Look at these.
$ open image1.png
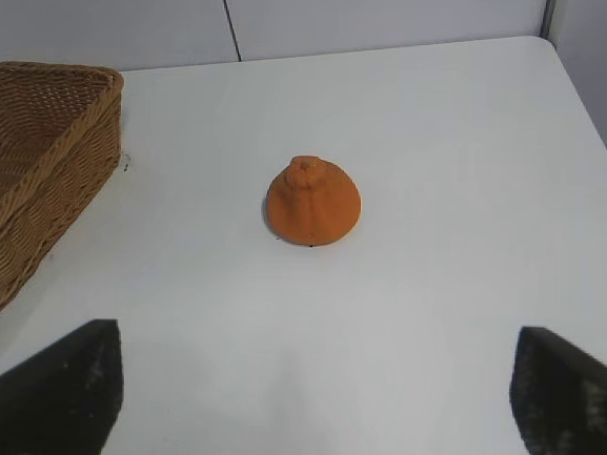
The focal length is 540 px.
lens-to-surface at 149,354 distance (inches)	18
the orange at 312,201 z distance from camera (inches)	20
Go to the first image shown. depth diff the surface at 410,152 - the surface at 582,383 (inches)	20
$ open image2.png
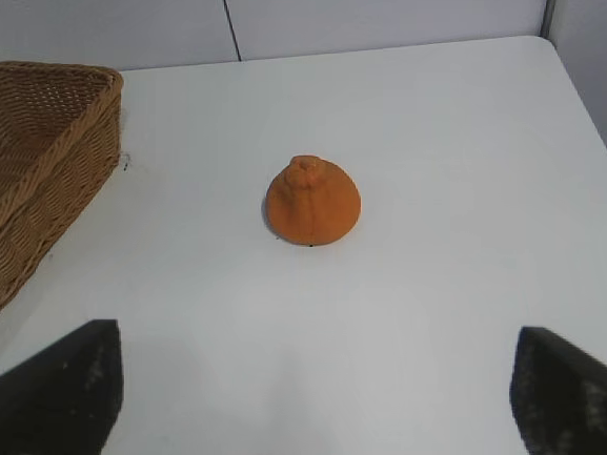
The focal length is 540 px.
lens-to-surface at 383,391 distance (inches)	16
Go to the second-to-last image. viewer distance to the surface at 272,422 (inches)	16
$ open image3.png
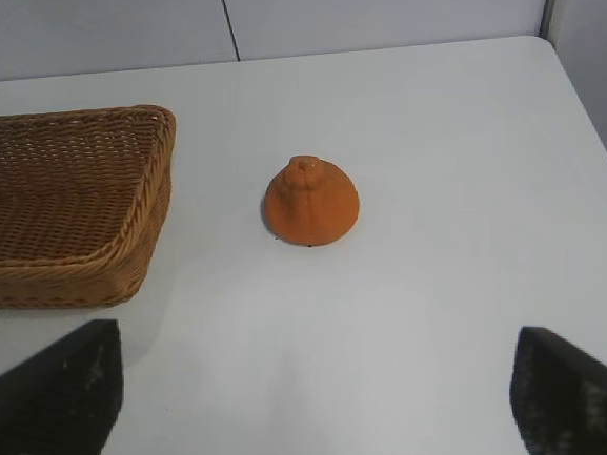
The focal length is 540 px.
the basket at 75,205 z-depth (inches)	23
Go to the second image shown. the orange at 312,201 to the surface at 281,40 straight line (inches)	13
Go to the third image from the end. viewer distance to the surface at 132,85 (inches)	30
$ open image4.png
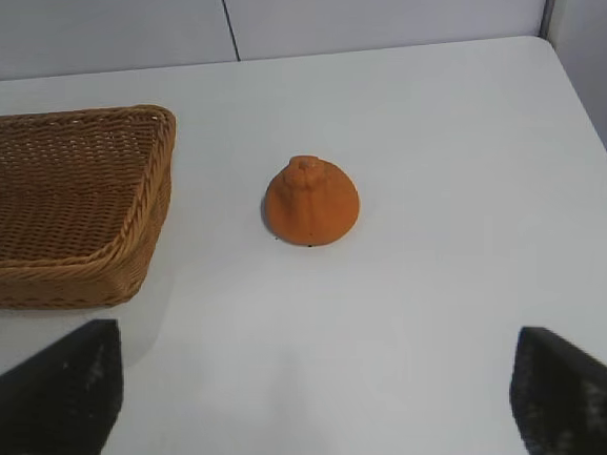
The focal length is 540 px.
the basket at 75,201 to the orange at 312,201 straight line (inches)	10
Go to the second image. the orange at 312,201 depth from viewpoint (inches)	20
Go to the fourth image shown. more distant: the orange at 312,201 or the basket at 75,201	basket
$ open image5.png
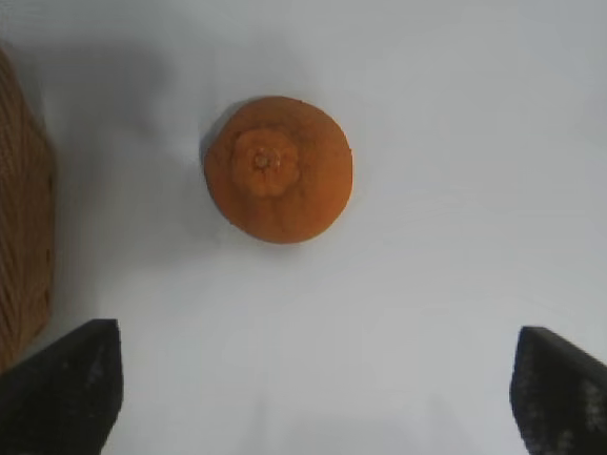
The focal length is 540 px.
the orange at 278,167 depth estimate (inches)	11
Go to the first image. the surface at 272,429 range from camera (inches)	16
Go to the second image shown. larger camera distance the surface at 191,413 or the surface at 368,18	surface at 368,18
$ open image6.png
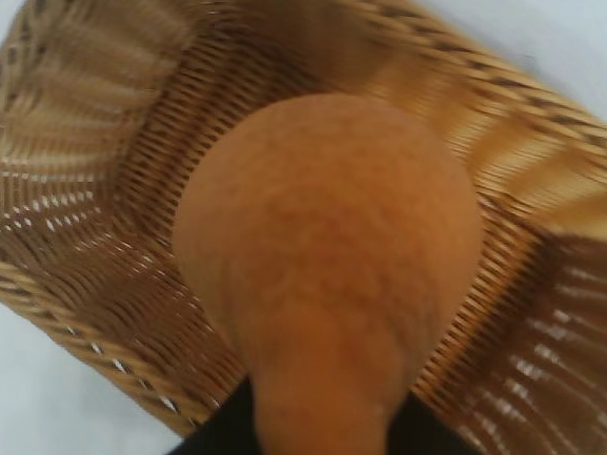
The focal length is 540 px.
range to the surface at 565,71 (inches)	11
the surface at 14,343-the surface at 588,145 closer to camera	surface at 588,145
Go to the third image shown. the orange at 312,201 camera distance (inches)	20
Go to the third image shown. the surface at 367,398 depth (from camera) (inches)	16
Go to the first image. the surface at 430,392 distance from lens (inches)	16
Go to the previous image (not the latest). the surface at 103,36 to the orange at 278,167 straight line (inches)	7
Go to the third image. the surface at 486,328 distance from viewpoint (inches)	17
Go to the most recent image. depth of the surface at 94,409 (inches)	12
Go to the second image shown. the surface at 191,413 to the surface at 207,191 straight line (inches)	10
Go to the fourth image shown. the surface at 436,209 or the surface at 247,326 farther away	surface at 436,209
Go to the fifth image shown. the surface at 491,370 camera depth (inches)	13
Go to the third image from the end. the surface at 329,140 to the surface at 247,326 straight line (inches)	10
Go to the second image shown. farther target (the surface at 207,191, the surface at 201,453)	surface at 207,191
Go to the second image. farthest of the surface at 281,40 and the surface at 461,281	surface at 281,40
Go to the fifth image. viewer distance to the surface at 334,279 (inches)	14
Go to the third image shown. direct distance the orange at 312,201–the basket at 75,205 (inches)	10
